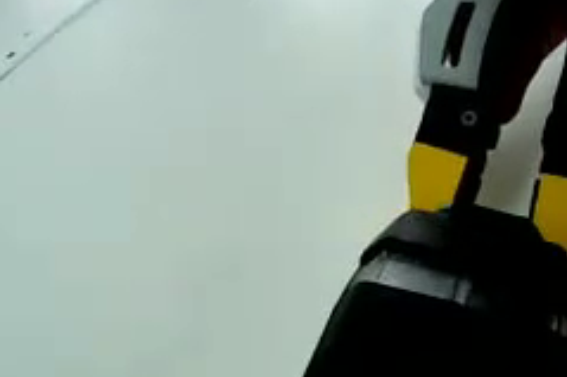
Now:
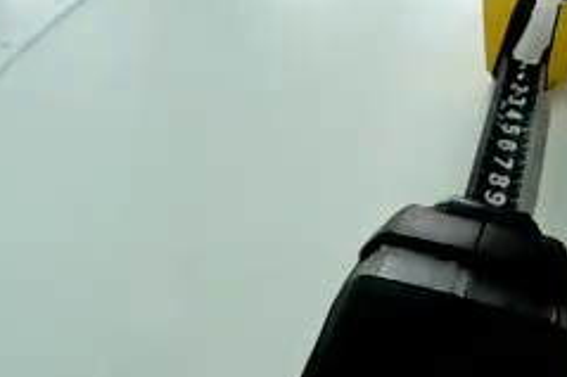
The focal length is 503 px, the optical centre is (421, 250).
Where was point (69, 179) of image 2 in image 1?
[83, 172]
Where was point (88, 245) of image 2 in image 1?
[100, 238]
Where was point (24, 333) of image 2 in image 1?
[32, 322]
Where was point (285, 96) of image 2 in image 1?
[302, 99]
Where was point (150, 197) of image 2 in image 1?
[164, 194]
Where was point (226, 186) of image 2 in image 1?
[240, 185]
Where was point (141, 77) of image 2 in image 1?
[158, 74]
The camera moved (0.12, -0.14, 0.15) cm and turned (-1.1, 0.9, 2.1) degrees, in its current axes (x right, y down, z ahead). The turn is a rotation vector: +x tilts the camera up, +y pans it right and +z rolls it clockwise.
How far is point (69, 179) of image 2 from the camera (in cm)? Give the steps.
In image 1: (83, 172)
Lens distortion: too large to triangulate
Estimated depth ≈ 20.7 cm
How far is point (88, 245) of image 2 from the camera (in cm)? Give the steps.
In image 1: (100, 238)
Lens distortion: too large to triangulate
Estimated depth ≈ 18.5 cm
